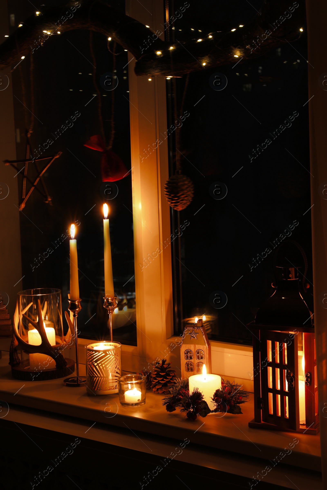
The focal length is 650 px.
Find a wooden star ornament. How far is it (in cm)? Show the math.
Pixel: (37, 178)
Opposite edges: (23, 208), (27, 138)
Size in the image = √((27 − 23)² + (208 − 138)²) = 70 px
Real size ≈ 17.3 cm
Depth = focal length × real size / size in the image = 650 × 17.3 / 70 = 160.6 cm
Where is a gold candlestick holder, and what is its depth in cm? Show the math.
Pixel: (76, 378)
Opposite edges: (74, 300), (75, 385)
Size in the image = √((75 − 74)² + (385 − 300)²) = 85 px
Real size ≈ 18.8 cm
Depth = focal length × real size / size in the image = 650 × 18.8 / 85 = 143.8 cm
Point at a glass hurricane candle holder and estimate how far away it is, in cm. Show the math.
Pixel: (48, 322)
Opposite edges: (38, 288), (42, 369)
Size in the image = √((42 − 38)² + (369 − 288)²) = 81 px
Real size ≈ 18.4 cm
Depth = focal length × real size / size in the image = 650 × 18.4 / 81 = 147.7 cm
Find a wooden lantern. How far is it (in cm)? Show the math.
Pixel: (285, 359)
Opposite edges: (285, 430), (294, 242)
Size in the image = √((294 − 285)² + (430 − 242)²) = 188 px
Real size ≈ 34.5 cm
Depth = focal length × real size / size in the image = 650 × 34.5 / 188 = 119.3 cm
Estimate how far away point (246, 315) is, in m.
1.40
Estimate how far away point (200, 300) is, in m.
1.47
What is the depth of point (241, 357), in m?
1.38
